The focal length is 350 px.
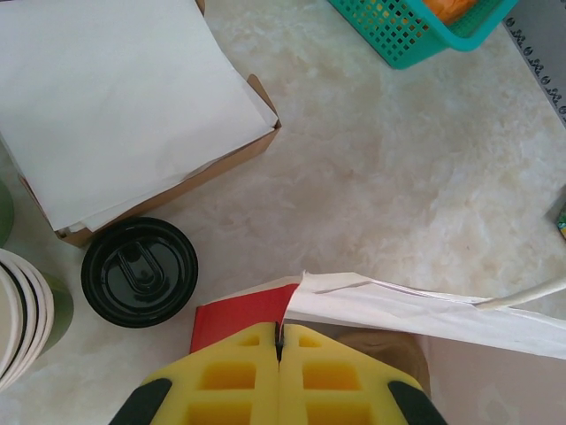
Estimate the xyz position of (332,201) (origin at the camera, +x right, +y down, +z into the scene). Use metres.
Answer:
(0.061, -0.016, 0.387)

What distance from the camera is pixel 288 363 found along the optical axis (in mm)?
70

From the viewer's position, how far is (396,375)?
0.217 ft

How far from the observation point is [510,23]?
1.973ft

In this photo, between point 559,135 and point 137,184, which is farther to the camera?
point 559,135

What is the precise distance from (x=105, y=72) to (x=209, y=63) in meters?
0.092

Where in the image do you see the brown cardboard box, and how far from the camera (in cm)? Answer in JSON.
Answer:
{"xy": [225, 163], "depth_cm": 32.3}

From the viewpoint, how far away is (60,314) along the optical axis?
235 mm

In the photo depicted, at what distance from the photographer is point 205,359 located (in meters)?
0.072

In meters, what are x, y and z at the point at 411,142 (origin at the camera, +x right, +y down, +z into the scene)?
(0.170, -0.091, 0.437)

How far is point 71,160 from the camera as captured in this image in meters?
0.274

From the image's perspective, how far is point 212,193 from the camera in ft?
1.149

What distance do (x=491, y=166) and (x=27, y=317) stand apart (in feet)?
1.717

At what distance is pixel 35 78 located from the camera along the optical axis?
0.916ft

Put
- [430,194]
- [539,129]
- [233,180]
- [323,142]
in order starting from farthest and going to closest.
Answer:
[539,129] > [430,194] > [323,142] > [233,180]

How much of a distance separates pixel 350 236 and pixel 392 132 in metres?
0.149

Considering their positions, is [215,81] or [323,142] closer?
[215,81]

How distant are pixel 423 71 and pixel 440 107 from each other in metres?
0.055
